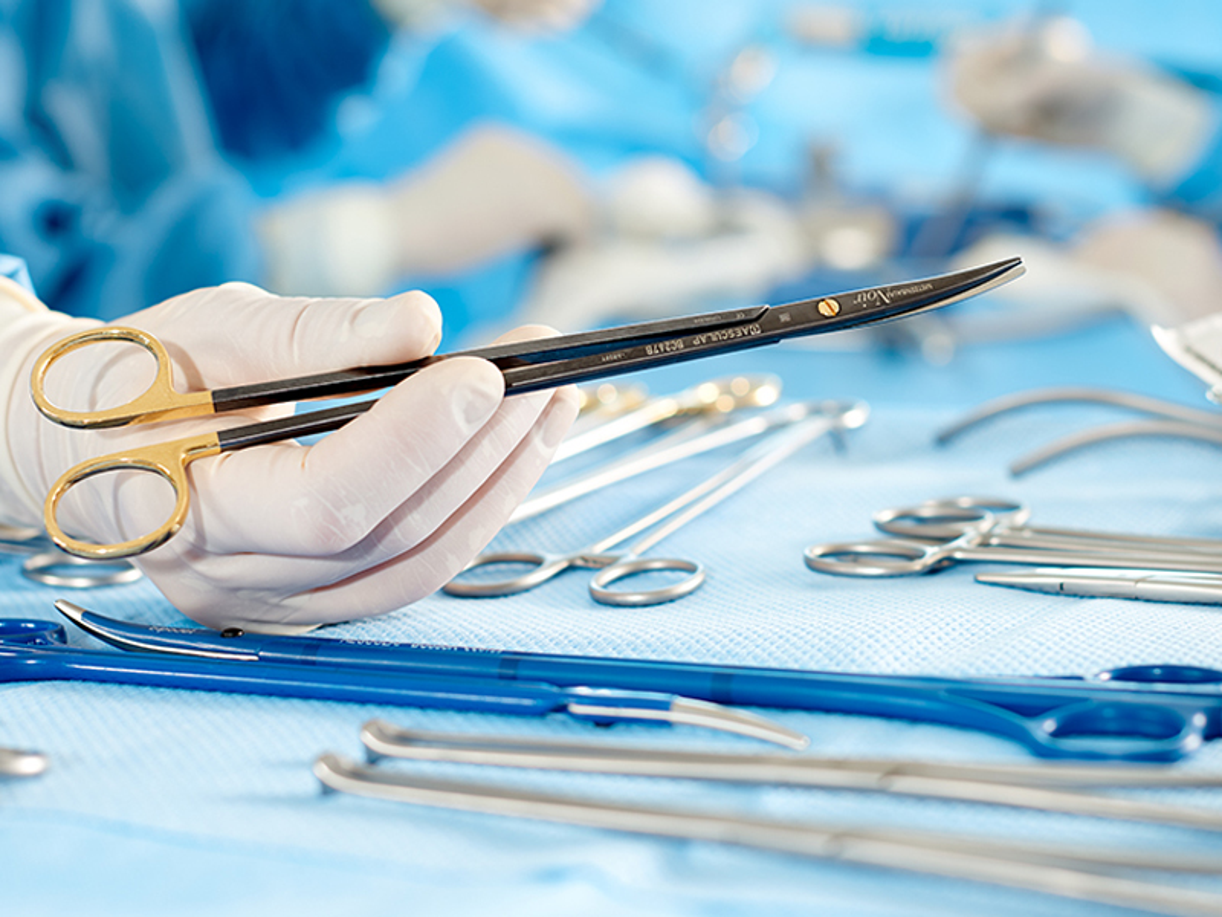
| the gold scissor handle at 130,410 depth | 32 cm |
| the gold scissor handle at 130,410 physical width | 2 cm |
| approx. length of the gold scissor handle at 130,410 | 4 cm |
